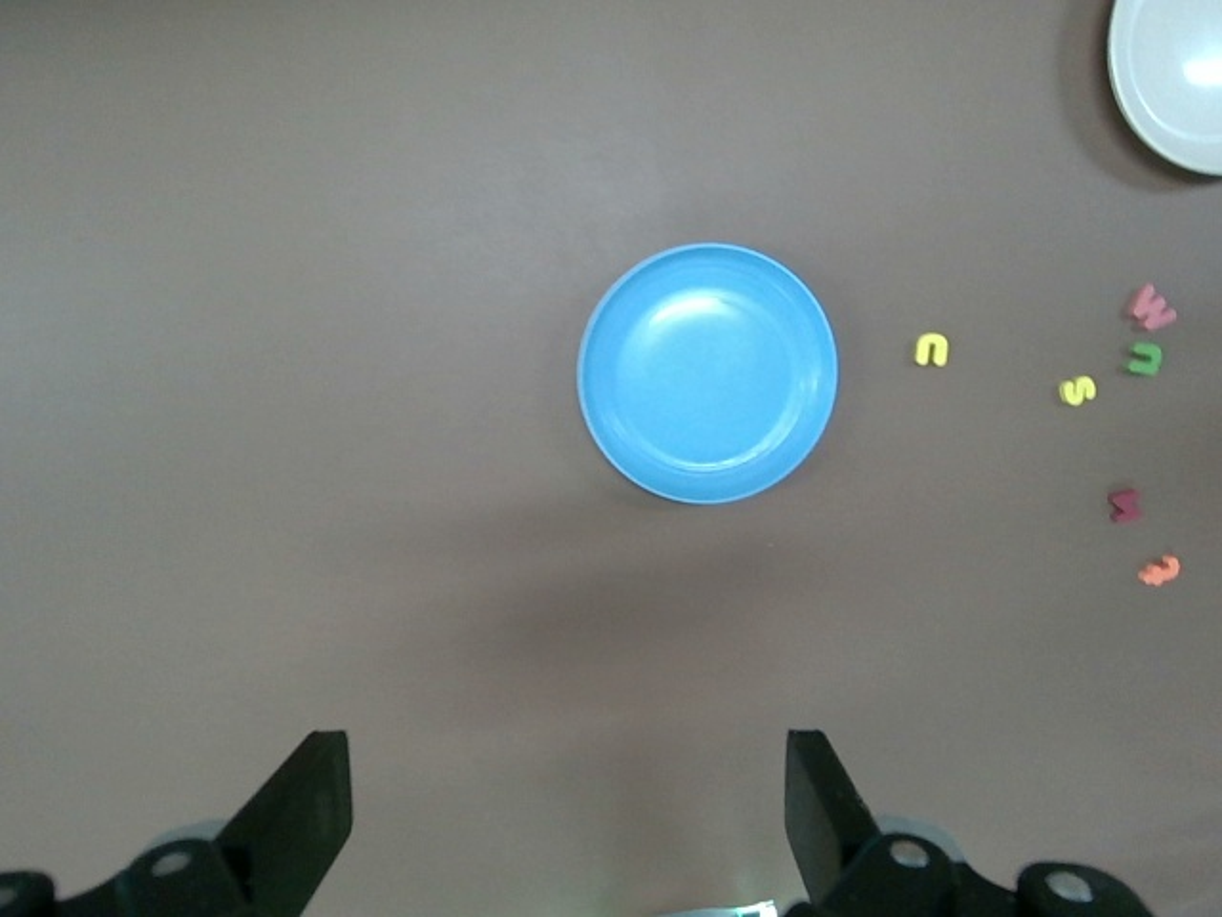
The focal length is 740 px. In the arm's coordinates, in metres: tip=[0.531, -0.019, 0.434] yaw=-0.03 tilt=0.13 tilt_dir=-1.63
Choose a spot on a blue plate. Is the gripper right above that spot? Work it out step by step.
Blue plate: at (707, 363)
Spot straight below the gripper: (605, 430)
Gap right in the picture: about 0.080 m
Gap up in the picture: about 0.048 m
Picture right, in the arm's axes = (cos(yaw), sin(yaw)) = (cos(-0.03), sin(-0.03)) = (1.000, -0.030)
Picture up, in the arm's axes = (-sin(yaw), cos(yaw)) = (0.030, 1.000)
Move = gap right * picture right + gap up * picture up = 0.080 * (1.000, -0.030) + 0.048 * (0.030, 1.000) = (0.081, 0.046) m
Target = tip + move = (0.531, -0.019) + (0.081, 0.046) = (0.612, 0.027) m
Length of the move = sqrt(0.081^2 + 0.046^2) = 0.093 m
Lined up (within 0.02 m)? 0.093 >= 0.02, so no
